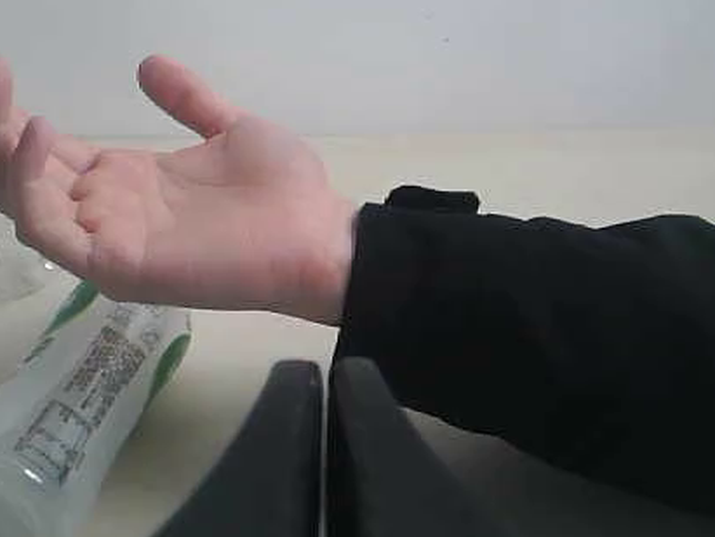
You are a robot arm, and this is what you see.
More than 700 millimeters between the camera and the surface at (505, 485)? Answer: no
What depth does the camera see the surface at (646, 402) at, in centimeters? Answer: That's 27.6 centimeters.
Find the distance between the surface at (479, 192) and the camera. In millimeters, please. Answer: The surface at (479, 192) sits about 608 millimeters away.
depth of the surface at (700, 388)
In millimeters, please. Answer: Maybe 272 millimeters.
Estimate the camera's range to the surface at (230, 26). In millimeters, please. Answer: Its depth is about 635 millimeters.
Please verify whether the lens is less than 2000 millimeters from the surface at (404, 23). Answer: yes
